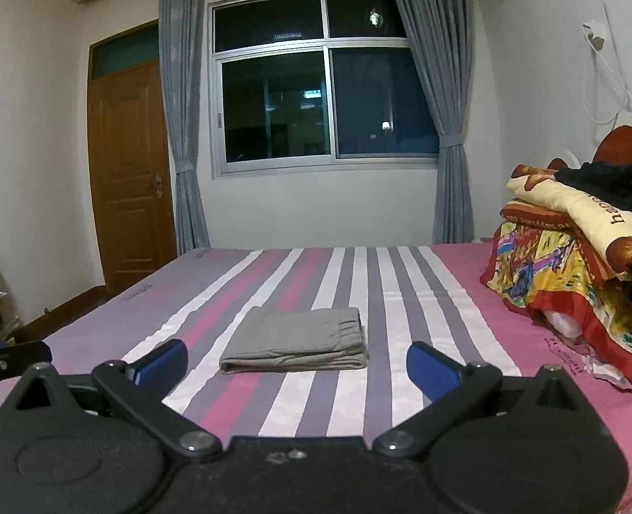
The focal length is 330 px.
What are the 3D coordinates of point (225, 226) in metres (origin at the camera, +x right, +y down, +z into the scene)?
(-0.658, -0.221, 2.379)

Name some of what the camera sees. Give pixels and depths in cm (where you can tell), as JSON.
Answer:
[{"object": "wooden door", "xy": [130, 173], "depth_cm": 231.1}, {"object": "curtained window", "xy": [325, 87]}]

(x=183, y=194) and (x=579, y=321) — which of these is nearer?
(x=579, y=321)

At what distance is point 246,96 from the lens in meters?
2.218

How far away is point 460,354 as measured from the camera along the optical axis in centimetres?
64.5

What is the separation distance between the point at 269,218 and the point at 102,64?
2061 millimetres

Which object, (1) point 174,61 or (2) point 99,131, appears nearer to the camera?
(1) point 174,61

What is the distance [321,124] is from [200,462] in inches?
94.40

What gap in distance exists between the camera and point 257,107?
223.9 centimetres

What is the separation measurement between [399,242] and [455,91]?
115.6 centimetres

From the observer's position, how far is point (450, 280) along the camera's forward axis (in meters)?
1.083

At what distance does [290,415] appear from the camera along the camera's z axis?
1.653 ft

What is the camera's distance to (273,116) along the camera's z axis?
2.250 meters

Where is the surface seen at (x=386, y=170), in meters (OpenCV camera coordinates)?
(0.489, -0.596, 2.238)

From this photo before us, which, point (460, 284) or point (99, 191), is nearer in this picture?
point (460, 284)

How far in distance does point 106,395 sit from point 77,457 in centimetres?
3.0

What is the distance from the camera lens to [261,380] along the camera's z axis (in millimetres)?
602

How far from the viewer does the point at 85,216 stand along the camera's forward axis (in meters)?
2.373
